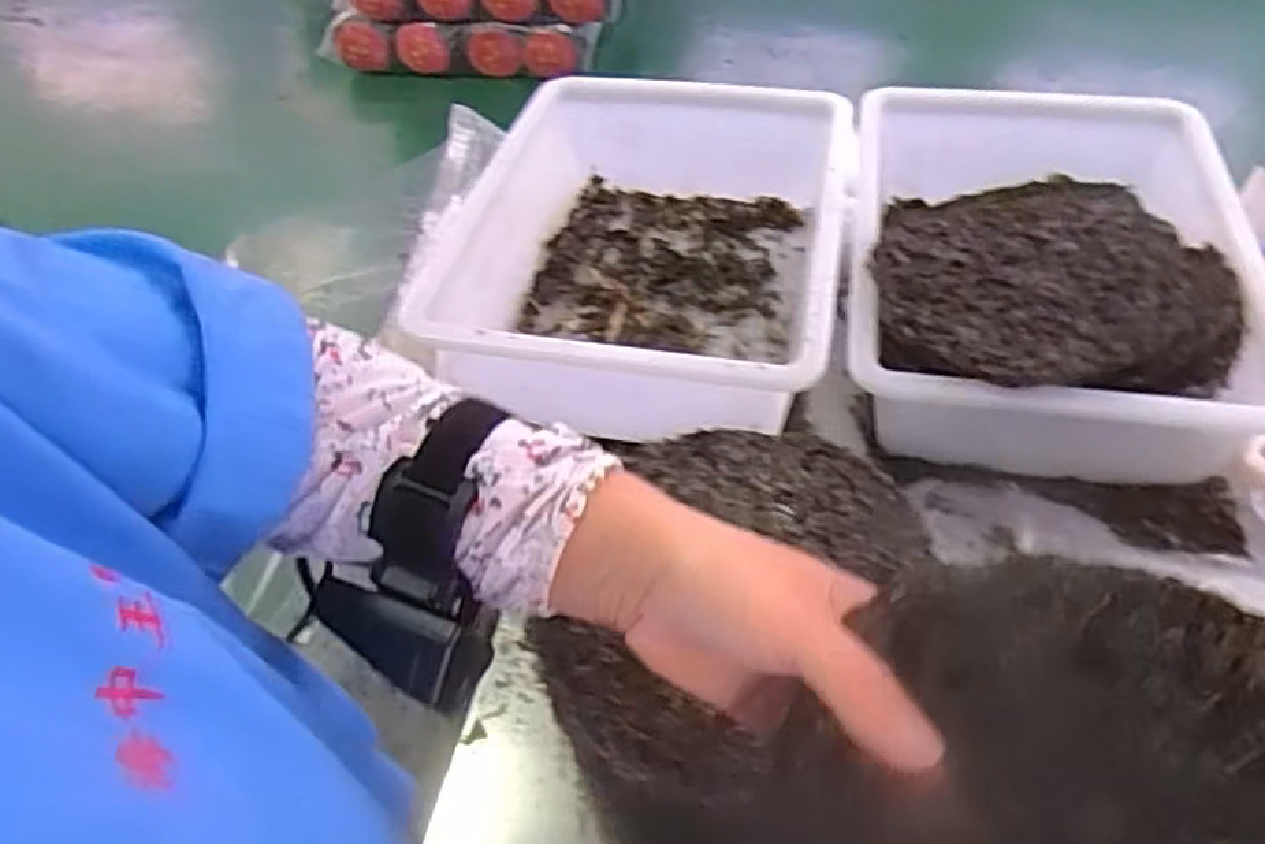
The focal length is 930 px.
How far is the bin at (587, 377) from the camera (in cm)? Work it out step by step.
Edges: (398, 301), (838, 301)
Actual size ≈ 35.3 cm
Size in the image = 838 - 398 = 440 px
Depth = focal length * actual size / size in the image = 930 * 35.3 / 440 = 74.6 cm
